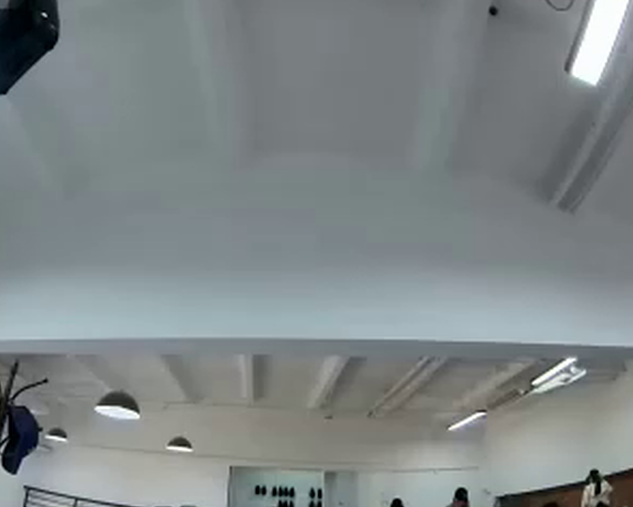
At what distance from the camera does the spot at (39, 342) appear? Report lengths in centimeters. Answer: 144
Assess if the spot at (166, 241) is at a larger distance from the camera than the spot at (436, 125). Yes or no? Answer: no
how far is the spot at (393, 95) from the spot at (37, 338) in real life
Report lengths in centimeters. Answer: 288
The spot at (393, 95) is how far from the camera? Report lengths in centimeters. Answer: 244
